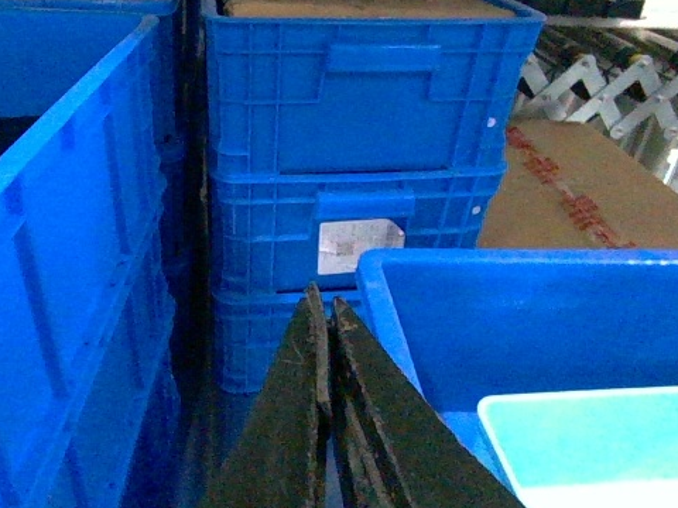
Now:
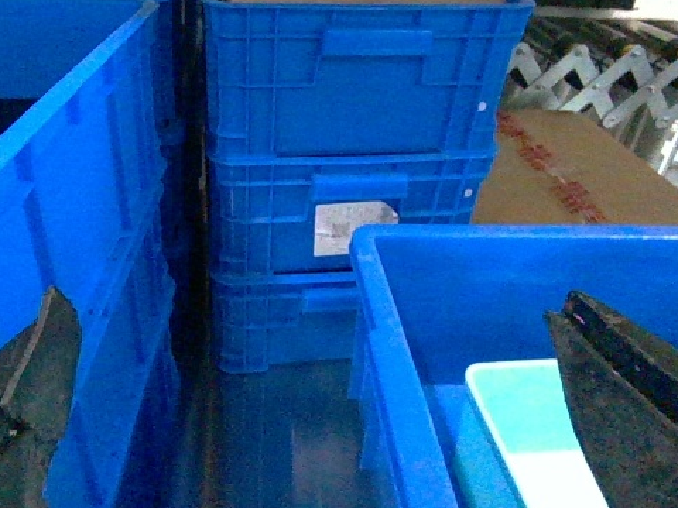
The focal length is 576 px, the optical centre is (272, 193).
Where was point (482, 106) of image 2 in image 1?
[491, 122]
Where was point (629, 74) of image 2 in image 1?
[637, 84]
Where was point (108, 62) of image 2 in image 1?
[105, 82]
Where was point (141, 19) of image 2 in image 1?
[141, 35]
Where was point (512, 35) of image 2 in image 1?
[522, 51]
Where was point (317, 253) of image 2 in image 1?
[321, 271]
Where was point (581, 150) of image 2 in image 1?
[589, 162]
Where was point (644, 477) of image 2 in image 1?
on the gripper
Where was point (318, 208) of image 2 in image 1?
[322, 226]
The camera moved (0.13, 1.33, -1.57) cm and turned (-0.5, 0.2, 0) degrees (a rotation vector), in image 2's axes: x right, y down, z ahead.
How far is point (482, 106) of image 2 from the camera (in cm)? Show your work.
In image 1: (491, 122)
Lens distortion: small
Corrected for the turn = (491, 122) rotated by (0.5, -0.2, 0) degrees = (489, 117)
Disparity in y = 117 - 106 = 11 px
Pixels from centre = 117 - 193 = -76 px
Depth = (focal length × move down - pixels from centre × move ahead) / disparity = (576 × 1.33 - (-76) × (-1.57)) / 11 = (766.08 - 119.32) / 11 = 646.76 / 11 = 58.8 cm
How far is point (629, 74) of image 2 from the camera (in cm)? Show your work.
In image 1: (637, 84)
Lens distortion: small
Corrected for the turn = (637, 84) rotated by (0.5, -0.2, 0) degrees = (635, 79)
Disparity in x = 635 - 629 = 6 px, too small to triangulate
Depth by eye ≈ 83.0 cm
